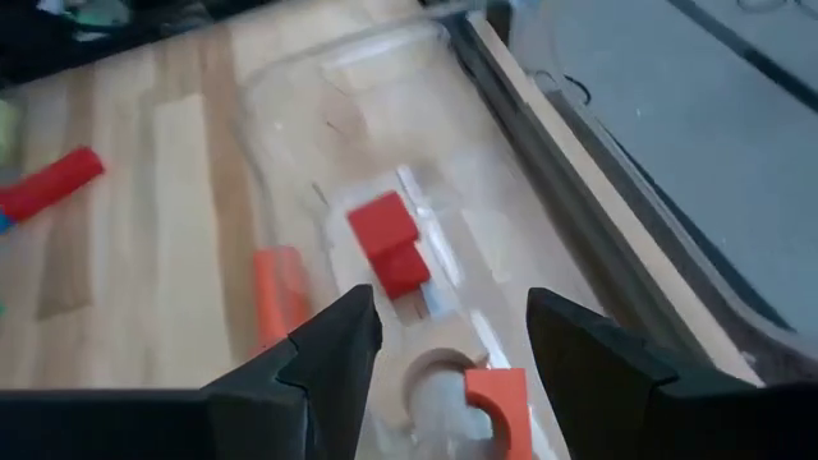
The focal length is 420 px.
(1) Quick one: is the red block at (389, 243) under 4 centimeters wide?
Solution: yep
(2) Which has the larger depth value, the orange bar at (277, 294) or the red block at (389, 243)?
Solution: The orange bar is farther.
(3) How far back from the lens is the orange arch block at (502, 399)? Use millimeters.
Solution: The orange arch block at (502, 399) sits about 180 millimeters away.
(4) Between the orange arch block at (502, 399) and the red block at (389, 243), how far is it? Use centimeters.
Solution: Somewhere around 8.9 centimeters.
